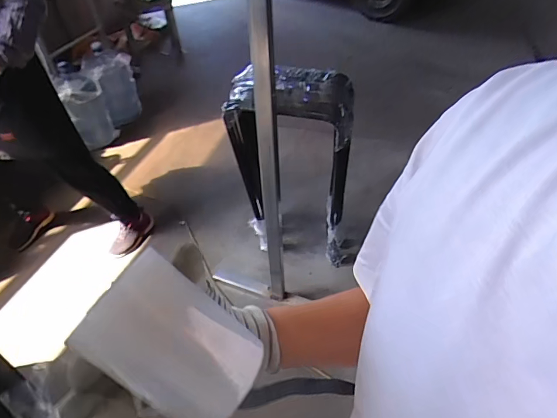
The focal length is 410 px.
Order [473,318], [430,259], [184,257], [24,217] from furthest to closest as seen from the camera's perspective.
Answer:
[24,217] > [184,257] > [430,259] > [473,318]

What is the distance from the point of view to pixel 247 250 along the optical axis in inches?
70.18

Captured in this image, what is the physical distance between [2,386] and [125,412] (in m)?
0.156

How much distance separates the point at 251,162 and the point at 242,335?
3.844ft

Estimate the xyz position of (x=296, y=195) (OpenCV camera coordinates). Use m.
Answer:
(0.085, -0.063, 1.950)

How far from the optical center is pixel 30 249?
6.397 ft

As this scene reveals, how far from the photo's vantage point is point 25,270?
1.886 meters

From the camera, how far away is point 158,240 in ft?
6.346

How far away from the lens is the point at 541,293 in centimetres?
16.9

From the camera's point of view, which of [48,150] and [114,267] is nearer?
[48,150]

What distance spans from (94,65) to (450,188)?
2660mm

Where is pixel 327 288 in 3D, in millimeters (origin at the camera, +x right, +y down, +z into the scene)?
(198, 320, 1641)

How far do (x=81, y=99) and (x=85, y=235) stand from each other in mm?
902

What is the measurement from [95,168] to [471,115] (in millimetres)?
1712

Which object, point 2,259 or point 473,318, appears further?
point 2,259

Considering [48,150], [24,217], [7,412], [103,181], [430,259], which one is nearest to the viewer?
[430,259]

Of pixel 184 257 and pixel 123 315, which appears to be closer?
pixel 123 315

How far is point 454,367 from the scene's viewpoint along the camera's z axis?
0.194 metres

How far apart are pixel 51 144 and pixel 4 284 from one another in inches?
29.06

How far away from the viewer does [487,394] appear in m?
0.179

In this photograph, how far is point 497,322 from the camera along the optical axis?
0.181 meters

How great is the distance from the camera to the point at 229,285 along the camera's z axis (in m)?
1.667

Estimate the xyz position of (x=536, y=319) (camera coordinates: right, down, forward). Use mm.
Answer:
(106, 45, 168)
